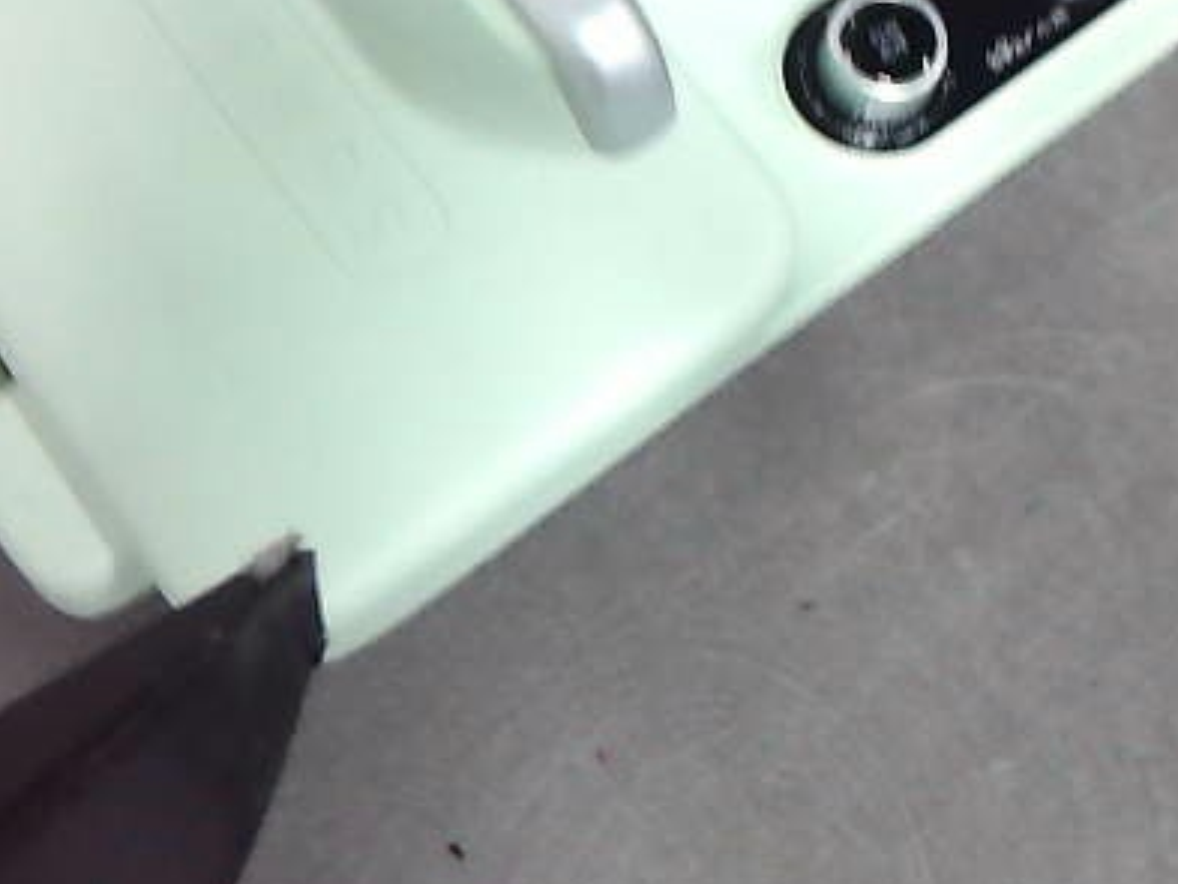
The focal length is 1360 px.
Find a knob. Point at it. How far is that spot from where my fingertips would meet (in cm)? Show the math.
Where the fingertips would meet: at (794, 582), depth: about 12.3 cm
Knob: at (885, 37), depth: about 35.8 cm
Ahead = object depth - fingertip depth = 35.8 - 12.3 = 23.5 cm
Right of the fingertips: about 2.6 cm
Down from the fingertips: about -8.7 cm
Straight-line distance = sqrt(ahead^2 + right^2 + down^2) = sqrt(23.5^2 + 2.6^2 + (-8.7)^2) = 25.2 cm
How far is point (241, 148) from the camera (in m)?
0.315
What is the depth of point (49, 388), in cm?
29.7
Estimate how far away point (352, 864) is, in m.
0.356
